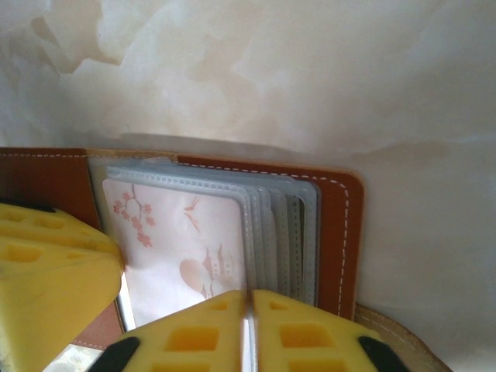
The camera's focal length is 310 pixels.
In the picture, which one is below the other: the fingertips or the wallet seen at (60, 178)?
the fingertips
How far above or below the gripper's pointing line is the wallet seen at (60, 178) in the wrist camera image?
2.4cm up
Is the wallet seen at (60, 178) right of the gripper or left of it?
left
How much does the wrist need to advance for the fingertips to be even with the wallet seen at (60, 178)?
approx. 4.2cm
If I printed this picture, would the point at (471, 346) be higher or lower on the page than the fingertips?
lower
